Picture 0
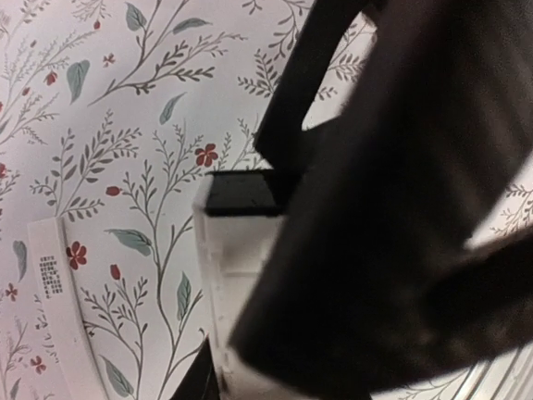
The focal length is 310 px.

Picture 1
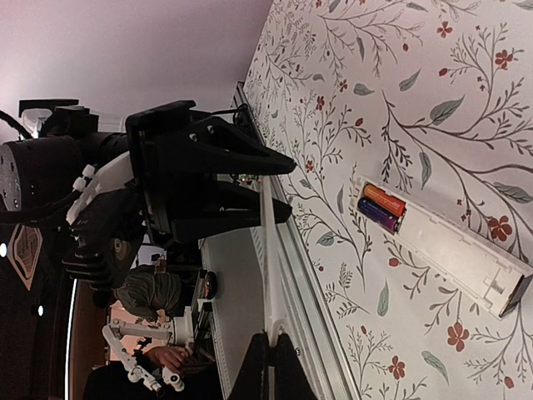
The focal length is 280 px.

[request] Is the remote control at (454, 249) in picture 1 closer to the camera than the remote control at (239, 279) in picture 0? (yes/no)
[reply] no
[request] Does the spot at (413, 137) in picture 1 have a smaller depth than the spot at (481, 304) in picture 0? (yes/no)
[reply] no
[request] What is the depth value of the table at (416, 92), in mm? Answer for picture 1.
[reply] 189
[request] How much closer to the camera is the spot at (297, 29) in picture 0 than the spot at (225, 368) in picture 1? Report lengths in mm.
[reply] 413
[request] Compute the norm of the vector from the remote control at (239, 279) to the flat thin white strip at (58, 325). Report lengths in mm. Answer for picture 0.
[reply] 183
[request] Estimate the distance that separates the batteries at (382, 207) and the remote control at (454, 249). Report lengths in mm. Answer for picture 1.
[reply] 67
